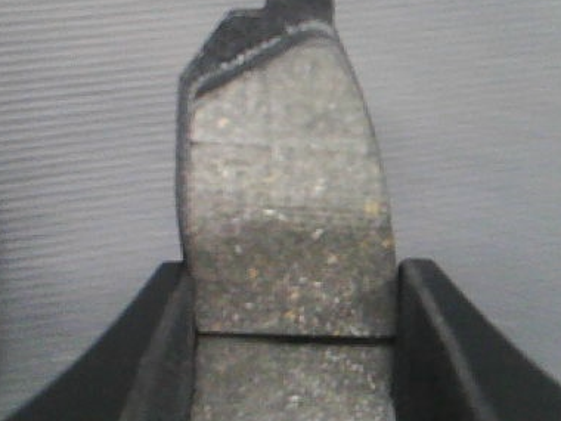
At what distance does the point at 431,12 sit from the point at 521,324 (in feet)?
0.312

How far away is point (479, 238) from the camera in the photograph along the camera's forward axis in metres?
0.215

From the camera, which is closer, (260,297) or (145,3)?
(260,297)

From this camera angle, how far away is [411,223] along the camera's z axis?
0.211 metres

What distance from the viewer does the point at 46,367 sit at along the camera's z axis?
0.200 metres

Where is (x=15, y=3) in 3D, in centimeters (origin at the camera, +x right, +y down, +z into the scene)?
(-6.9, -5.4, 18.8)

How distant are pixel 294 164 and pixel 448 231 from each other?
0.364 feet

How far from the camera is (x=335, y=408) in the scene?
121 mm

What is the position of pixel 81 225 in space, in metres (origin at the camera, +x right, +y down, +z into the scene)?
(-0.052, 0.004, 0.196)

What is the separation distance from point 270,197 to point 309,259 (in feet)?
0.038

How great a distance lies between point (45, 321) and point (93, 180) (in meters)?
0.038

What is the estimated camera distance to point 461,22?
0.680 feet

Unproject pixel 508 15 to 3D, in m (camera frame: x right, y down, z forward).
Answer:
(0.067, -0.057, 0.209)

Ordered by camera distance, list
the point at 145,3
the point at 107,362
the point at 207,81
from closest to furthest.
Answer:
the point at 107,362 < the point at 207,81 < the point at 145,3

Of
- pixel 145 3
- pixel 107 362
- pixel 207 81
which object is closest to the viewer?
pixel 107 362

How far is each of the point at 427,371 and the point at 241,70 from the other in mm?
51

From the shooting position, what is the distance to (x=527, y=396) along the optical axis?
0.080 m

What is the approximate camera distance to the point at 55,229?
19.6 centimetres

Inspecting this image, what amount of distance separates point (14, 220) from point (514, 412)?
150 millimetres

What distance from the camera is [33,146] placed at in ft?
0.632

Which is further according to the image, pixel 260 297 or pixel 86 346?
pixel 86 346

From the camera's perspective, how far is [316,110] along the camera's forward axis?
113mm

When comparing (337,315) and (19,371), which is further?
(19,371)
